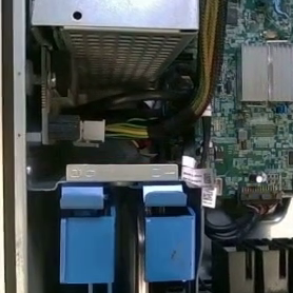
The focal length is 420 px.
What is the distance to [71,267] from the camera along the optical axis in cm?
15.9

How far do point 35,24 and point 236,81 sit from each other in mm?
188

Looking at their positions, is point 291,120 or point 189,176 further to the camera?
point 291,120

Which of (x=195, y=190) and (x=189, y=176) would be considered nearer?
(x=195, y=190)

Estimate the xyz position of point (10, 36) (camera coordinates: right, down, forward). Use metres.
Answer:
(-0.048, -0.039, 0.146)

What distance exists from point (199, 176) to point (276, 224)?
0.117 meters

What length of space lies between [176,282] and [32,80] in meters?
0.101

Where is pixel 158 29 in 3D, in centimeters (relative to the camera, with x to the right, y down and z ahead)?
(0.5, -4.4, 15.5)

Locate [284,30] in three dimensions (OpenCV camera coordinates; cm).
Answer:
(10.3, -8.7, 31.0)

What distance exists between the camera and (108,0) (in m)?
0.152

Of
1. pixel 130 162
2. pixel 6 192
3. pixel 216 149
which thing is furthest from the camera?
pixel 216 149

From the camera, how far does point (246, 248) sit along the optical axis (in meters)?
0.241

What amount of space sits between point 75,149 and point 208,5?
10.4 centimetres

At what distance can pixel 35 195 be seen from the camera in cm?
15.6

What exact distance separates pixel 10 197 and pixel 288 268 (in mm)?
166

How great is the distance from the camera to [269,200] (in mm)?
306

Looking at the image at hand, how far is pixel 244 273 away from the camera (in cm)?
23.3

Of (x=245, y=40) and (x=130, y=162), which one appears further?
(x=245, y=40)

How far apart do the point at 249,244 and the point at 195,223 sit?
9.7cm

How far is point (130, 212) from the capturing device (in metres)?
0.177

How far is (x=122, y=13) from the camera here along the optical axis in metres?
0.153

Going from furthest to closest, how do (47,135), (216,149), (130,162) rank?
(216,149) → (130,162) → (47,135)

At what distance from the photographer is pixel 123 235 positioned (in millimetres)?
176
